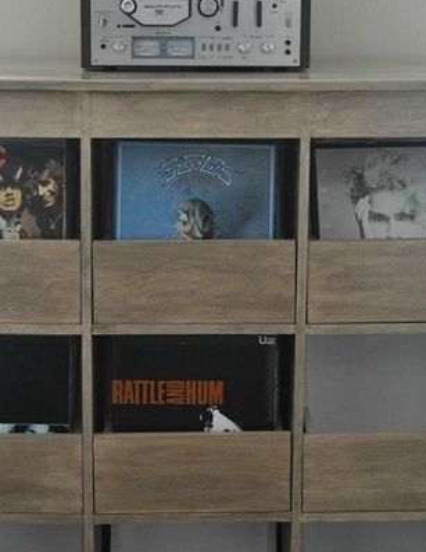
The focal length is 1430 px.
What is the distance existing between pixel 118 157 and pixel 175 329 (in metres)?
0.30

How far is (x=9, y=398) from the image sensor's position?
7.78 feet

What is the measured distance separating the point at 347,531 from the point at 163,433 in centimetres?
43

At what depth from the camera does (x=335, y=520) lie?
237 cm

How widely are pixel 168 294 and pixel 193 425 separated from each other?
24cm

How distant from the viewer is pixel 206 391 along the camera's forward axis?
2.38 meters

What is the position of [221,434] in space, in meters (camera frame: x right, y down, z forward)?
(0.01, 0.26, 2.35)

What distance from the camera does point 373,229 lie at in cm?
235

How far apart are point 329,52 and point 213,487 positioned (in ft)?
2.76

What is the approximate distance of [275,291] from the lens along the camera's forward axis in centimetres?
231

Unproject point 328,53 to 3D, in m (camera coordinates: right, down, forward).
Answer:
(0.21, -0.41, 2.64)

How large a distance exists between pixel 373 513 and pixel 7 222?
2.54ft

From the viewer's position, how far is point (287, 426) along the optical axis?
2.41m

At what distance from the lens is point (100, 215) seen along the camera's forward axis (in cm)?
239

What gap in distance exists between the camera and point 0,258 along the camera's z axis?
2.29 m

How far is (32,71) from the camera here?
2389 millimetres

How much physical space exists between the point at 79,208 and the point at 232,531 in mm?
652

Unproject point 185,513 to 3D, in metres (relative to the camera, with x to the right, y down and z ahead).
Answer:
(-0.05, 0.39, 2.36)
